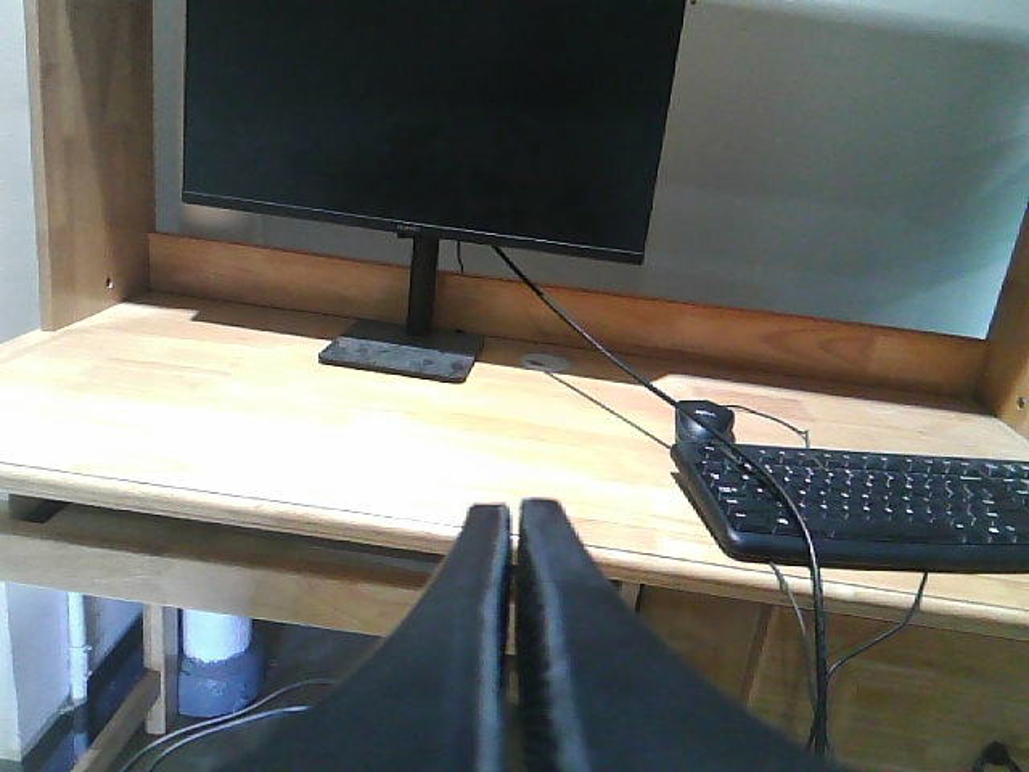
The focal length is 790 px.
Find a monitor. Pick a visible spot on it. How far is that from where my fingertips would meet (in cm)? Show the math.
Where the fingertips would meet: at (518, 559), depth ≈ 12.0 cm
Monitor: at (426, 113), depth ≈ 88.8 cm
Forward = object depth − fingertip depth = 88.8 − 12.0 = 76.8 cm
Right of the fingertips ≈ -10.1 cm
Down from the fingertips ≈ -30.5 cm
Total distance = √(forward² + right² + down²) = √(76.8² + (-10.1)² + (-30.5)²) = 83.2 cm
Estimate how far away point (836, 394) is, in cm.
103.8
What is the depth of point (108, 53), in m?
0.93
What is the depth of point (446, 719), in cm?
6.5
